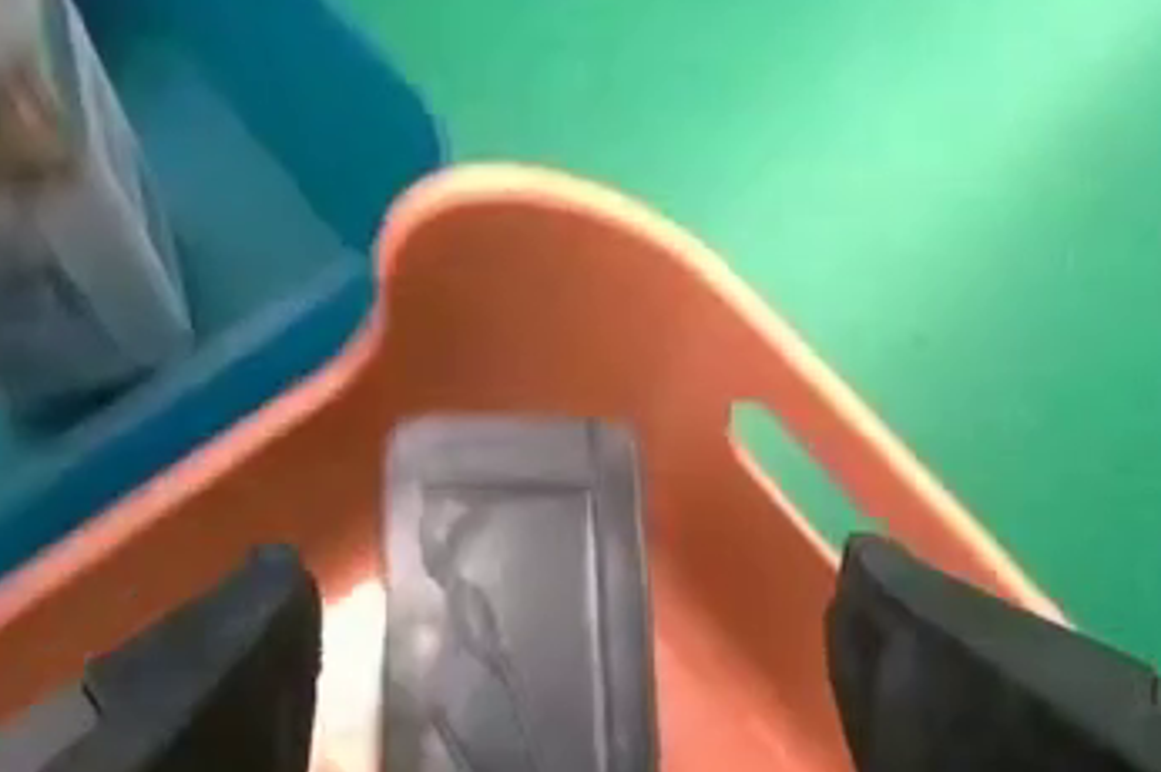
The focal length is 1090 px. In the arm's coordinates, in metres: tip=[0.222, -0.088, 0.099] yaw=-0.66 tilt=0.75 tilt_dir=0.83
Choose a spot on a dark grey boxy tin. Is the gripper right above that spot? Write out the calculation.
Dark grey boxy tin: at (515, 669)
Where the gripper would land: (559, 611)
Error right in the picture ≈ -0.005 m
Error up in the picture ≈ -0.006 m
Picture right, in the arm's axes = (cos(yaw), sin(yaw)) = (cos(-0.66), sin(-0.66)) = (0.790, -0.613)
Picture up, in the arm's axes = (-sin(yaw), cos(yaw)) = (0.613, 0.790)
Move = error right · picture right + error up · picture up = -0.005 · (0.790, -0.613) + (-0.006) · (0.613, 0.790) = (-0.008, -0.002) m
Goal = tip + move = (0.222, -0.088) + (-0.008, -0.002) = (0.214, -0.090) m
Distance to move = √((-0.008)² + (-0.002)²) = 0.008 m
Lined up (within 0.02 m)? 0.008 < 0.02, so yes
